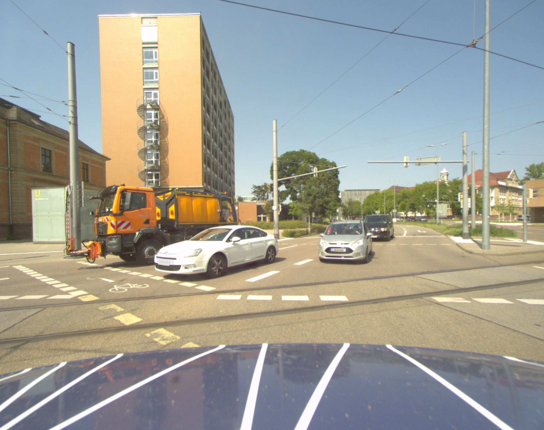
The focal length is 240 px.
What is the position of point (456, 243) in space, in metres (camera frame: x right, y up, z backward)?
(11.95, -1.89, -15.92)

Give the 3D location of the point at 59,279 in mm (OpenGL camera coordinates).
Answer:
(-6976, -2111, -7647)

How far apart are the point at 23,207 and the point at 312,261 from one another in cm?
2743

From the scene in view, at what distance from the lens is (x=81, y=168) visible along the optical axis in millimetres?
30164

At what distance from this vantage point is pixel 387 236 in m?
17.1

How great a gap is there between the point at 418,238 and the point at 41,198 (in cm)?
3024

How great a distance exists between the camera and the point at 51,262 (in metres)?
11.1

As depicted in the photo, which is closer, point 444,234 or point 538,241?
point 538,241

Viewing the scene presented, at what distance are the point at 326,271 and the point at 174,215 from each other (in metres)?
6.58

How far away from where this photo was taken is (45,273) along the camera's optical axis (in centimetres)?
865

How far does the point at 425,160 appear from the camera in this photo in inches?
704

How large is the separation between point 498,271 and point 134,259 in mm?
13451

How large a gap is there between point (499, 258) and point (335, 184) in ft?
158

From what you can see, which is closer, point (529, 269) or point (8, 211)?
point (529, 269)

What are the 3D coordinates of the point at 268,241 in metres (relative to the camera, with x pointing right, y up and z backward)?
(-0.13, -1.00, -8.95)

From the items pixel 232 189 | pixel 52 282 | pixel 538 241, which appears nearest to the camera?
pixel 52 282

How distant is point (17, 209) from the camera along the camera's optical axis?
2152cm

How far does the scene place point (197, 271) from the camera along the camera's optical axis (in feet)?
19.9

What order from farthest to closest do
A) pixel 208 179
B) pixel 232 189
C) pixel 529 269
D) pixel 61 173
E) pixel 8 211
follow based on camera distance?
pixel 232 189 → pixel 208 179 → pixel 61 173 → pixel 8 211 → pixel 529 269

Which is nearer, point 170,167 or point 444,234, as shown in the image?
point 444,234

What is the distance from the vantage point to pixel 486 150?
34.4ft

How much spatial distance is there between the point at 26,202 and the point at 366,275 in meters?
30.0

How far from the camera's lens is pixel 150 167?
132ft
